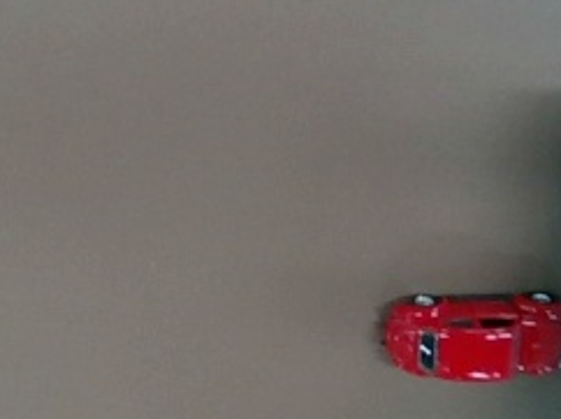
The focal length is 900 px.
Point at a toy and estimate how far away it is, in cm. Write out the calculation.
Location: (478, 336)
Edge pixels: (476, 296), (478, 381)
Span in pixels = sqrt((478 - 476)^2 + (381 - 296)^2) = 85 px
Actual span: about 4.9 cm
Distance from the camera = focal length * actual span / span in pixels = 900 * 4.9 / 85 = 51.9 cm
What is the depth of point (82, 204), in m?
0.520
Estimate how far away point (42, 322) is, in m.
0.544
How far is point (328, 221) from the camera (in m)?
0.521
